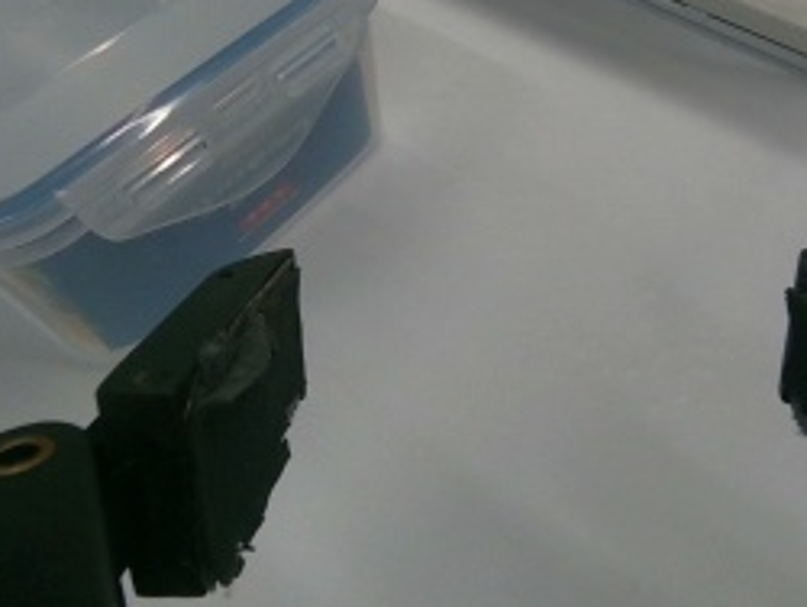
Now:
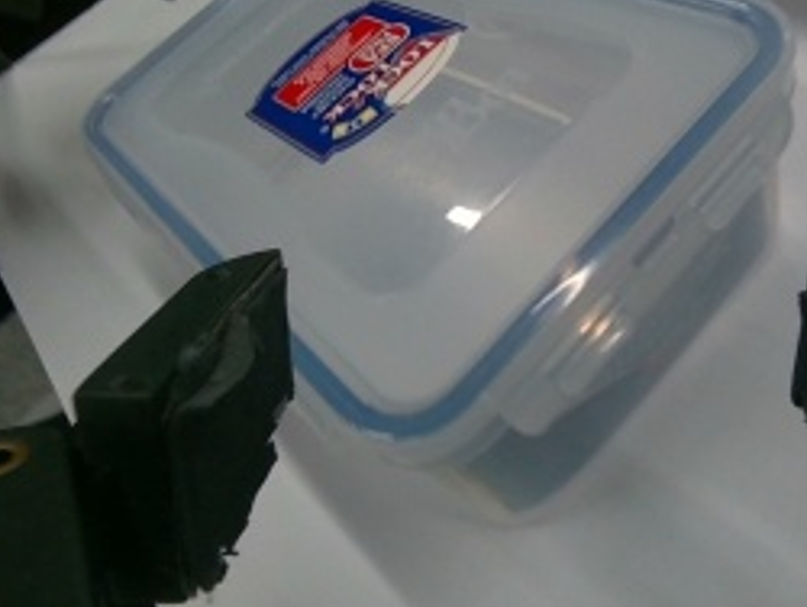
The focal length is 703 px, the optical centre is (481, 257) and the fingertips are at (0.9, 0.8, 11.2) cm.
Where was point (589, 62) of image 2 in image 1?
out of view
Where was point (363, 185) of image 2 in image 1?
out of view
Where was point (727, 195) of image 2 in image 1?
[304, 69]
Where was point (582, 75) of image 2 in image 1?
out of view
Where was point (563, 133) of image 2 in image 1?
[159, 8]
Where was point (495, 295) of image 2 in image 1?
[79, 122]
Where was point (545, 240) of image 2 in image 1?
[130, 87]
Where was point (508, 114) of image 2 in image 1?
out of view
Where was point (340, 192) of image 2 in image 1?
out of view
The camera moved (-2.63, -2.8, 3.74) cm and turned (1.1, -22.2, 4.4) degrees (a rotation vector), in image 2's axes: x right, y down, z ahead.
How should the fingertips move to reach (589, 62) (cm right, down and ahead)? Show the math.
Same point in image 1: out of view, so can't triangulate
Estimated depth ≈ 15.2 cm
Right of the camera = (x − centre x) × depth / focal length = (589 − 481) × 15.2 / 703 = 2.3 cm
Down from the camera = (y − centre y) × depth / focal length = (62 − 257) × 15.2 / 703 = -4.2 cm
From the fingertips = (right, down, depth) − fingertips = (2.3, -4.2, 15.2) − (0.9, 0.8, 11.2) = (1.4, -5.0, 4.0) cm
Between the fingers? no
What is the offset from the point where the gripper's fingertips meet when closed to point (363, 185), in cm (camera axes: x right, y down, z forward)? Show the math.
Same point in image 1: out of view, so can't triangulate
Estimated depth ≈ 15.5 cm
Right of the camera = (x − centre x) × depth / focal length = (363 − 481) × 15.5 / 703 = -2.6 cm
Down from the camera = (y − centre y) × depth / focal length = (185 − 257) × 15.5 / 703 = -1.6 cm
From the fingertips = (right, down, depth) − fingertips = (-2.6, -1.6, 15.5) − (0.9, 0.8, 11.2) = (-3.5, -2.4, 4.3) cm
Between the fingers? no
